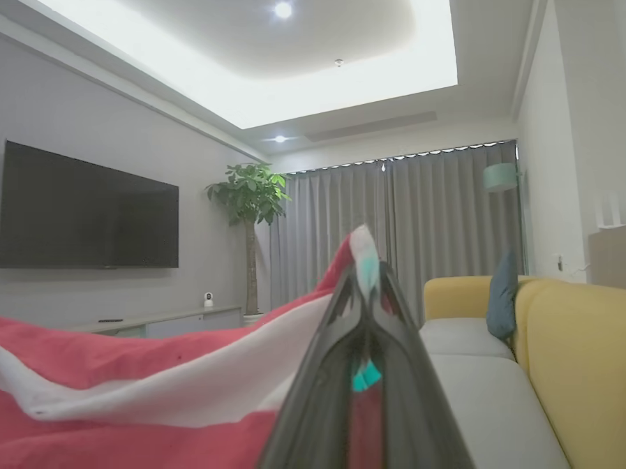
- Give me the width of the television, please.
- Best guess: 0.72 m.
- Between the teal pillow and the television, what's closest to the camera?
- That would be the teal pillow.
- Please determine how far apart the teal pillow at pixel (505, 279) and the television at pixel (89, 215) are.
- 2.69 m or so.
- Along its longest axis, how long is the television?
- Roughly 1.18 m.
